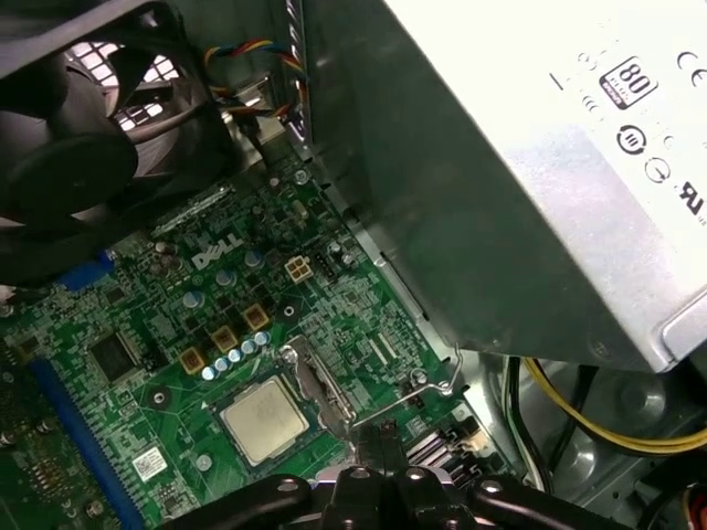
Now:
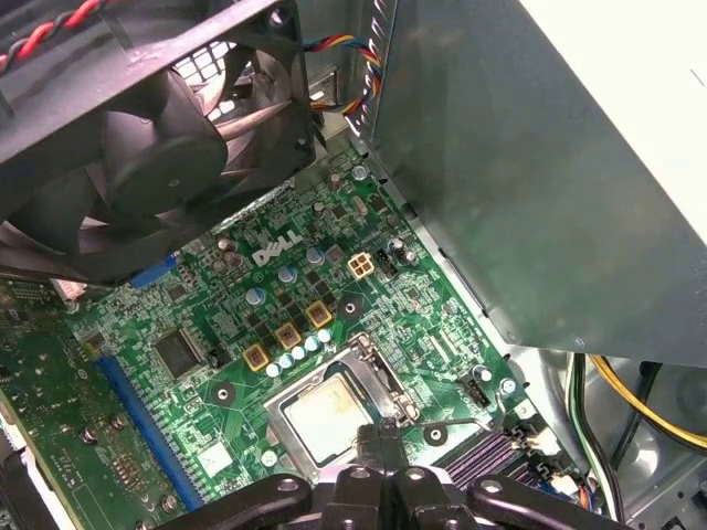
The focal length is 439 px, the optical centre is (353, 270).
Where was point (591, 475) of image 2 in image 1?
[527, 477]
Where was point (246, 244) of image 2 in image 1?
[186, 247]
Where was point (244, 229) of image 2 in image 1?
[184, 232]
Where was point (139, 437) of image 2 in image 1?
[68, 442]
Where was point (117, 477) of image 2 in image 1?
[35, 482]
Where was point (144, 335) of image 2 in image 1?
[80, 338]
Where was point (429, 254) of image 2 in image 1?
[368, 258]
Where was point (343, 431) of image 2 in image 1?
[278, 434]
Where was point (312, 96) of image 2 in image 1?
[247, 101]
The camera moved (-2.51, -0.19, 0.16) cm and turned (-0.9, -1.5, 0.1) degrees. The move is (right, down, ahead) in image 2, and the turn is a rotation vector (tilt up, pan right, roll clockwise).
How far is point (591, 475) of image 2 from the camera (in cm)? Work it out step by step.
In image 1: (527, 477)
Lens distortion: small
Without the rotation = (527, 477) rotated by (0.9, 1.5, -0.1) degrees = (539, 470)
Parallax in x = 539 - 591 = -52 px
Pixels from centre = 539 - 353 = 186 px
Depth = (focal length * move right - pixels from centre * move ahead) / parallax = (439 * (-2.51) - 186 * 0.16) / (-52) = (-1101.89 - 29.76) / (-52) = -1131.65 / (-52) = 21.8 cm
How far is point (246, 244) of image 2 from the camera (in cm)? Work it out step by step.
In image 1: (186, 247)
Lens distortion: small
Without the rotation = (186, 247) rotated by (0.9, 1.5, -0.1) degrees = (199, 241)
Parallax in x = 199 - 246 = -47 px
Pixels from centre = 199 - 353 = -154 px
Depth = (focal length * move right - pixels from centre * move ahead) / parallax = (439 * (-2.51) - (-154) * 0.16) / (-47) = (-1101.89 - (-24.64)) / (-47) = -1077.25 / (-47) = 22.9 cm
